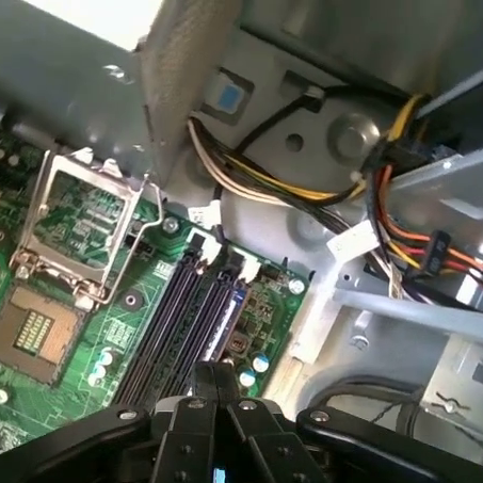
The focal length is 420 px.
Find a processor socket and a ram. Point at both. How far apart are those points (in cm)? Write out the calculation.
Processor socket: pixel (38, 332), depth ≈ 21.6 cm
Ram: pixel (225, 309), depth ≈ 21.0 cm
Gap in the image plane ≈ 9.6 cm
Depth gap = 21.6 - 21.0 = 0.6 cm
Distance = √(gap in the image plane² + depth gap²) = √(9.6² + 0.6²) = 9.6 cm
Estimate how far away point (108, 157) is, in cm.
18.8
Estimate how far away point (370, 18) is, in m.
0.176
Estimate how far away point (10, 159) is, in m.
0.204
